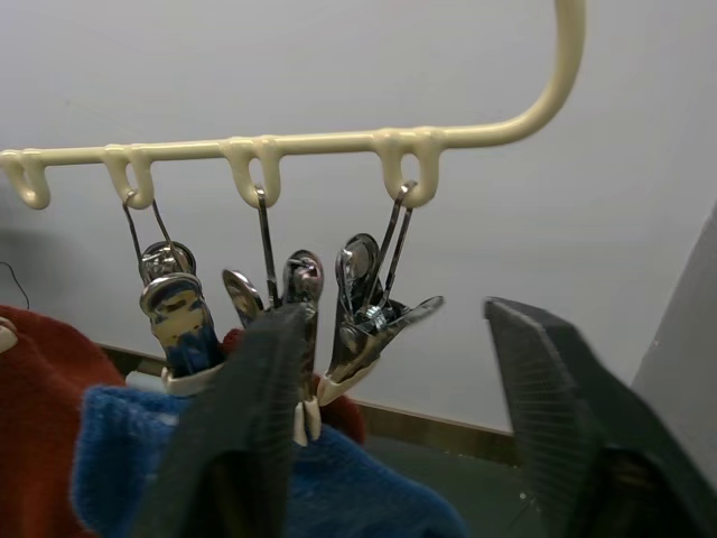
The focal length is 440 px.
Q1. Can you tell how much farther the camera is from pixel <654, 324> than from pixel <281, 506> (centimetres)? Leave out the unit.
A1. 68.9

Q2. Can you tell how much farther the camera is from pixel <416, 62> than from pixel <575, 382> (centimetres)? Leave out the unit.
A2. 60.5

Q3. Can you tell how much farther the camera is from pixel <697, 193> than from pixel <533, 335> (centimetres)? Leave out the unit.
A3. 57.1

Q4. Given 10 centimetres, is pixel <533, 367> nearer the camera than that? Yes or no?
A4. Yes.

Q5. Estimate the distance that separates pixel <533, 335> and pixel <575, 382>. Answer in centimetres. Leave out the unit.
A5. 1.4

